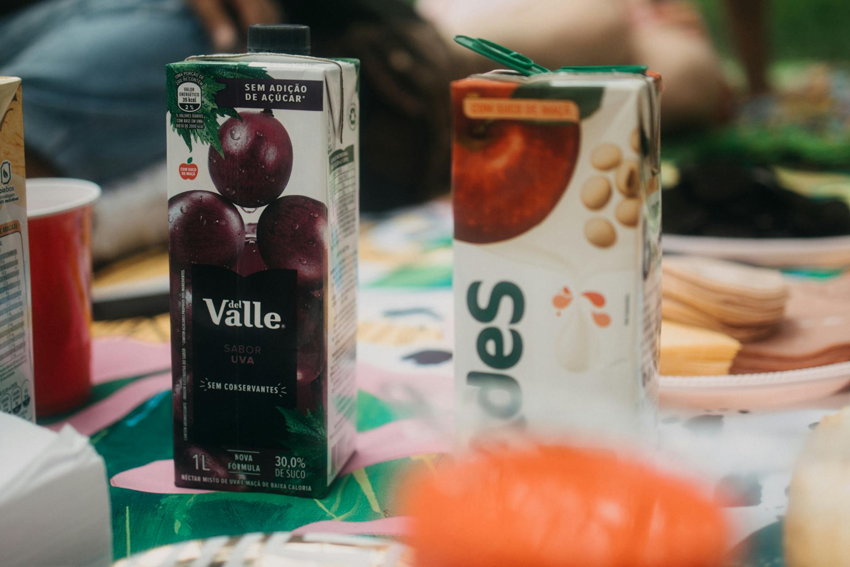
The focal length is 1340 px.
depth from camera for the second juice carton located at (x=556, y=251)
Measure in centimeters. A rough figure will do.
Depth: 56 cm.
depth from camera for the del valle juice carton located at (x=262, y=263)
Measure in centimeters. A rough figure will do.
Depth: 60 cm.
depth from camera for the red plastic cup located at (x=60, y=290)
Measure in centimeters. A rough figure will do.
Depth: 71 cm.
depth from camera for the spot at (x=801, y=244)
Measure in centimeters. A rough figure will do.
Depth: 90 cm.
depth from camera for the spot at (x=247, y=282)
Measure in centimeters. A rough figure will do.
Depth: 61 cm.
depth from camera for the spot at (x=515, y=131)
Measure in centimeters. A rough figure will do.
Depth: 55 cm.
